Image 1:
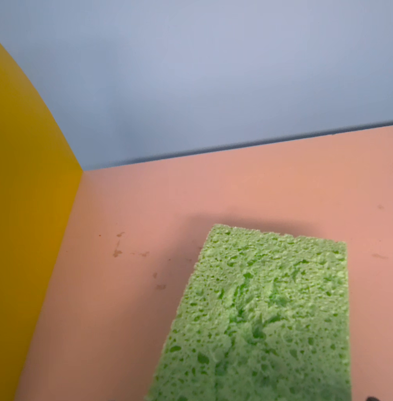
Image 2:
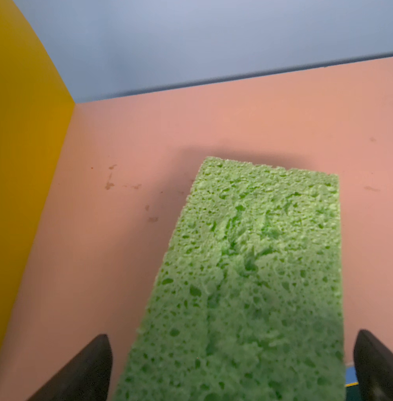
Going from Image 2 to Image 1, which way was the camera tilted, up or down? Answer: Up.
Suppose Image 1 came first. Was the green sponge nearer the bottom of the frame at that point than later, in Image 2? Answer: Yes.
